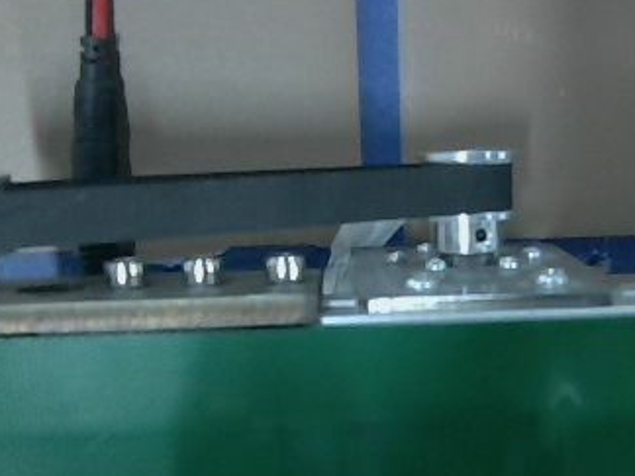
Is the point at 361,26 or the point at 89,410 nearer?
the point at 89,410

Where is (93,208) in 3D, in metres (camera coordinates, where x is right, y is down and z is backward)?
(-0.040, -0.005, -0.168)

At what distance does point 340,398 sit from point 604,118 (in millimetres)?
109

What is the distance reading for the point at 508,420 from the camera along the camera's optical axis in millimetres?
164

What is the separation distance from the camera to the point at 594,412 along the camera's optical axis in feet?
0.536

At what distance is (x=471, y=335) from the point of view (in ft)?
0.530

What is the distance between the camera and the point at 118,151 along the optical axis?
22.5cm

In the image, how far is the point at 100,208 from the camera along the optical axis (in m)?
0.169

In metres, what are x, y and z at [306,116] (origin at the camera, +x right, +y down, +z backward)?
(-0.002, -0.030, -0.227)

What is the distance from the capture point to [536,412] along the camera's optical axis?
0.164 metres

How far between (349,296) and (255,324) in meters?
0.018

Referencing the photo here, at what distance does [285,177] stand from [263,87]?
56mm

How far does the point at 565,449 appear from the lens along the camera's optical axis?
16.5cm

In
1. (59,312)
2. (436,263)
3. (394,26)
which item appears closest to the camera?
(59,312)

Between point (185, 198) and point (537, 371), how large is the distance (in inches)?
2.85

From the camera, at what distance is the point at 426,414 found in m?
0.164

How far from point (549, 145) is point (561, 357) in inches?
3.15

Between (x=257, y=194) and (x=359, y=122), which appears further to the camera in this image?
(x=359, y=122)

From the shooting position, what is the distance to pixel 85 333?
0.534 ft

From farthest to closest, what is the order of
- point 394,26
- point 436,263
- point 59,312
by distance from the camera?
point 394,26
point 436,263
point 59,312

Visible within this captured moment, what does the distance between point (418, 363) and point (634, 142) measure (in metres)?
0.100

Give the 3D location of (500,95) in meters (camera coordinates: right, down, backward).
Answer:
(0.045, -0.035, -0.225)

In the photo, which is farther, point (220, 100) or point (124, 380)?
point (220, 100)
